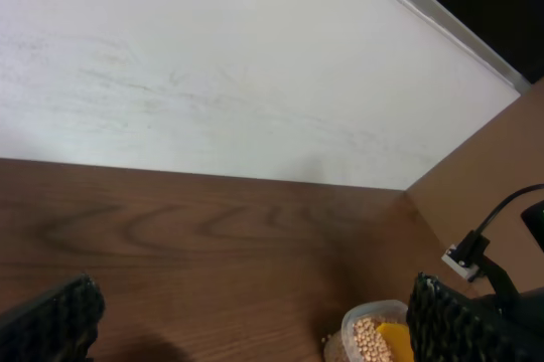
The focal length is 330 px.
### To point my fingers straight at the yellow scoop seen at (394,331), up or down in my image?
To point straight at the yellow scoop seen at (394,331), the robot's hand shifts in its camera picture down.

### how far ahead along the gripper direction is the yellow scoop seen at (394,331)
Depth-wise, along the approach, the yellow scoop seen at (394,331) lies in front of the fingers by 241 mm.

### which way to nudge the arm for the yellow scoop seen at (394,331), left or right
Horizontally, the yellow scoop seen at (394,331) is offset from the gripper to the right.

